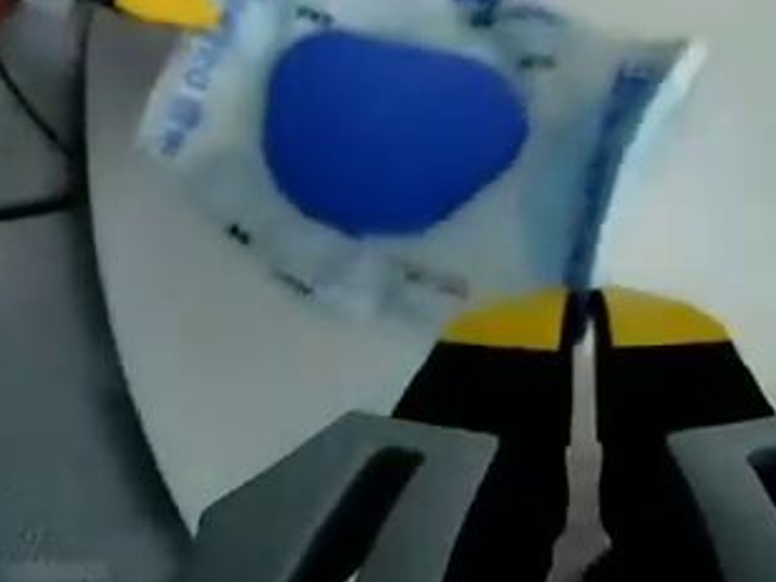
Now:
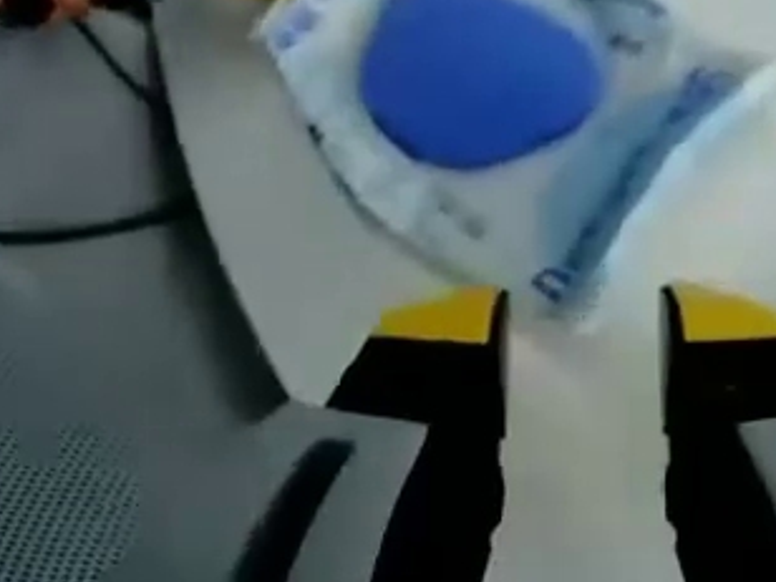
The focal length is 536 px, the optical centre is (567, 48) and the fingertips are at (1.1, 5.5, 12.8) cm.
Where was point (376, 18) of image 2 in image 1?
[264, 95]
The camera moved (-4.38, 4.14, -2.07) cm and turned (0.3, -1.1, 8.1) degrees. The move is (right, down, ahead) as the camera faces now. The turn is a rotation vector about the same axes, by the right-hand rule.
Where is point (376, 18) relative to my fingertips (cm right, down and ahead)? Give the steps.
Match in image 1: (264, 95)
Lens distortion: too large to triangulate
Depth by eye ~ 22.9 cm
Right of the camera ~ -8.6 cm
Down from the camera ~ -1.3 cm
Offset = (right, down, depth) - fingertips = (-8.6, -1.3, 22.9) - (1.1, 5.5, 12.8) = (-9.7, -6.8, 10.1) cm
Between the fingers? no
